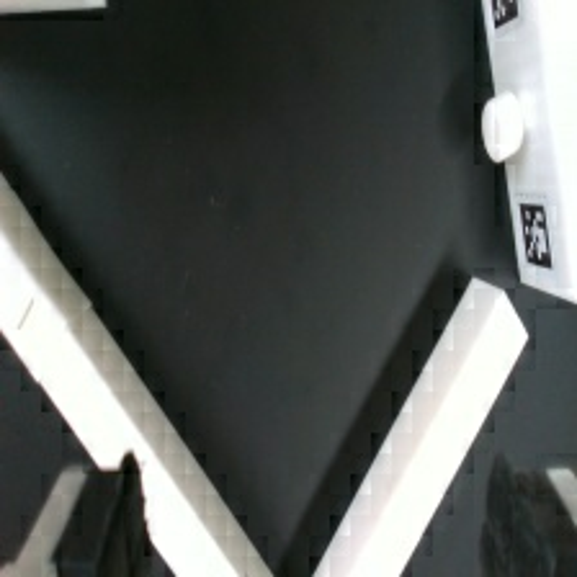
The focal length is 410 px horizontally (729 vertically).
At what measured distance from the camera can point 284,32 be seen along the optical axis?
217 mm

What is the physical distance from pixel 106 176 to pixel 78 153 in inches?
0.60

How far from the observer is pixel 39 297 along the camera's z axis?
0.628ft

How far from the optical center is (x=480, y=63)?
0.751 ft

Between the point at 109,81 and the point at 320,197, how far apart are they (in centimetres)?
11.6

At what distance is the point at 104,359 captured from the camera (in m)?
0.207

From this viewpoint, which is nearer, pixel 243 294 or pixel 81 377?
pixel 81 377

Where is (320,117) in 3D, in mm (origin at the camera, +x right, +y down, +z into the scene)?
(15, -51, 223)

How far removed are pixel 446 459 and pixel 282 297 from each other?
0.328 ft

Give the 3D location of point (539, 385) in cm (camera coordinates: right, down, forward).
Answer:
(15.0, 3.5, 24.9)

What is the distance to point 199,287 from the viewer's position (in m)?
0.223

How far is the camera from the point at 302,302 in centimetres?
23.0

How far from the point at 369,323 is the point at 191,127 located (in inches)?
4.57

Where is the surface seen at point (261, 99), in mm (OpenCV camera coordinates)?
(-17, -56, 219)

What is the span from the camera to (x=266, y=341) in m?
0.229

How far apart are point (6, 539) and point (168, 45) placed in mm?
176

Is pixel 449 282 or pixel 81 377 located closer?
pixel 81 377

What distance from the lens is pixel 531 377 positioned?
0.813ft

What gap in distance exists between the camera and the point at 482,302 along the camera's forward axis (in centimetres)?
21.8

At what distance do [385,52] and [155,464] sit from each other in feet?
0.564

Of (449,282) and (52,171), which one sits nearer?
(52,171)
